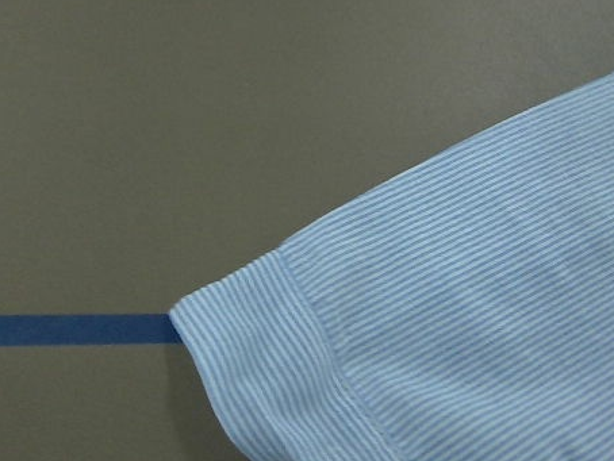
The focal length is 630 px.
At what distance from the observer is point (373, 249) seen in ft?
0.737

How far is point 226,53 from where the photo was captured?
0.796 feet

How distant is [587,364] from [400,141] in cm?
10.4

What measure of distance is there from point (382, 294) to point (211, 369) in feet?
0.209

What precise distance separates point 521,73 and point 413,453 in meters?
0.160

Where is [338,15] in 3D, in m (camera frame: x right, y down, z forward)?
(0.013, -0.090, 0.258)

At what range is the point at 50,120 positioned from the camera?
0.726 feet

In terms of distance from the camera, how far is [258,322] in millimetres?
208

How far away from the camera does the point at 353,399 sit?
205 millimetres

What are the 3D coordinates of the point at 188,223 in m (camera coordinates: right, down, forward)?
(-0.041, -0.002, 0.218)

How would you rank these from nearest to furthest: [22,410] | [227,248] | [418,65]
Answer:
[22,410]
[227,248]
[418,65]

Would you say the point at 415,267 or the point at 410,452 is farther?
the point at 415,267

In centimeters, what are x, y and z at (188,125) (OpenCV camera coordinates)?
(-4.4, -3.9, 23.0)

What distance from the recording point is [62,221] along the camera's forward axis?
210 millimetres

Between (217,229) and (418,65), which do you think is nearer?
(217,229)

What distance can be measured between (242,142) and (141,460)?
4.40 inches

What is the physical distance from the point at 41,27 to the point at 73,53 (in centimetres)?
1.7

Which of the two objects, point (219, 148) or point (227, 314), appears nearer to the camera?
point (227, 314)

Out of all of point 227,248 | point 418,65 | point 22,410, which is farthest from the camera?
point 418,65

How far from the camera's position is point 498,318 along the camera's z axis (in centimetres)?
22.4

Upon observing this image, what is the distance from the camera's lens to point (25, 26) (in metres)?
0.232

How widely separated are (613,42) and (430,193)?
122 mm

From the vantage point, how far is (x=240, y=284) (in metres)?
0.211
